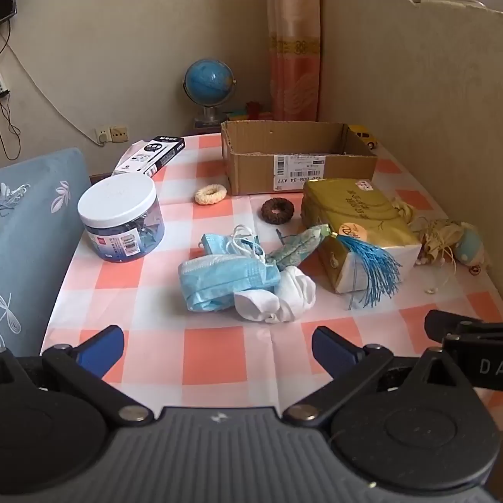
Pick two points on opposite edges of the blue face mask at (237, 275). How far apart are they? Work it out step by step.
Real span: about 8.6 cm
Endpoints: (181, 290), (276, 266)
Span in the image = sqrt((276 - 181)^2 + (290 - 266)^2) = 98 px
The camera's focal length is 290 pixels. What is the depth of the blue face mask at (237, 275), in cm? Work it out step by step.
Depth = focal length * real span / span in the image = 290 * 8.6 / 98 = 25.4 cm
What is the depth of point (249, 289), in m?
0.24
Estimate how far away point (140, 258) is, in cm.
34.1
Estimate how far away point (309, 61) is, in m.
0.76
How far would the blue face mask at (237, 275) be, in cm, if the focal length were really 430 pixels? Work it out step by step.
Depth = focal length * real span / span in the image = 430 * 8.6 / 98 = 37.7 cm
